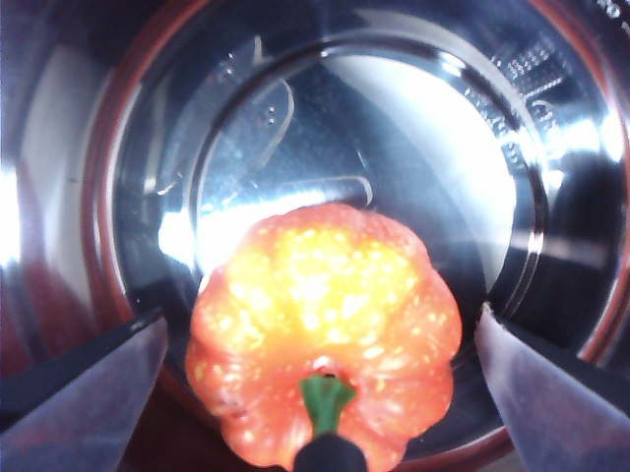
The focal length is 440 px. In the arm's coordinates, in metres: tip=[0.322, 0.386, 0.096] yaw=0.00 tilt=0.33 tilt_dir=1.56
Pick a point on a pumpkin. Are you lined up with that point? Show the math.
Pumpkin: at (325, 338)
Going straight down, the gripper lands at: (322, 320)
Gap right in the image ~ 0.001 m
Gap up in the image ~ 0.004 m
Image right, in the arm's axes = (cos(yaw), sin(yaw)) = (cos(0.00), sin(0.00)) = (1.000, 0.000)
Image up, in the arm's axes = (-sin(yaw), cos(yaw)) = (0.000, 1.000)
Move = gap right * image right + gap up * image up = 0.001 * (1.000, 0.000) + 0.004 * (0.000, 1.000) = (0.001, 0.004) m
New position = tip + move = (0.322, 0.386) + (0.001, 0.004) = (0.323, 0.390) m
Distance to move = sqrt(0.001**2 + 0.004**2) = 0.004 m
Lined up (within 0.02 m)? 0.004 < 0.02, so yes
